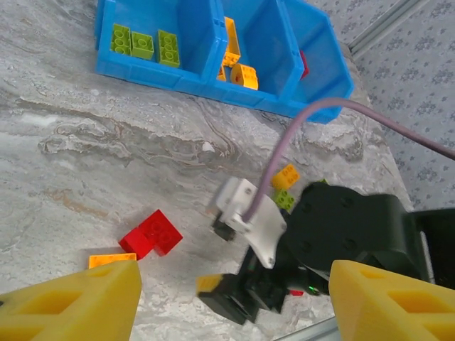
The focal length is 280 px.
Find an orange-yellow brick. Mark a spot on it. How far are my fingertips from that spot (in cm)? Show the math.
Where the fingertips would meet: pixel (234, 275), depth ≈ 9.3 cm
Orange-yellow brick: pixel (288, 175), depth ≈ 49.4 cm
Ahead = object depth - fingertip depth = 49.4 - 9.3 = 40.1 cm
Right of the fingertips ≈ 10.0 cm
Down from the fingertips ≈ -2.6 cm
Distance = sqrt(ahead^2 + right^2 + down^2) = sqrt(40.1^2 + 10.0^2 + (-2.6)^2) = 41.4 cm
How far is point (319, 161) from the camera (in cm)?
58.6
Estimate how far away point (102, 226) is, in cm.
32.6
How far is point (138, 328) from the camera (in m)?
0.305
